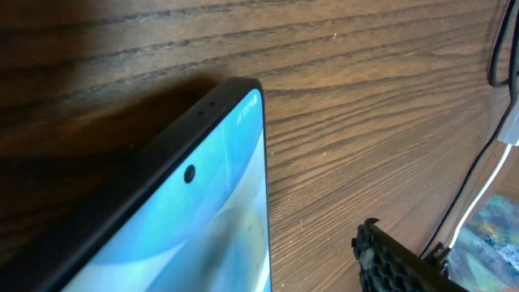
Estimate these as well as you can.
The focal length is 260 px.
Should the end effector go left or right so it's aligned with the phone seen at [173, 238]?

Hmm, left.

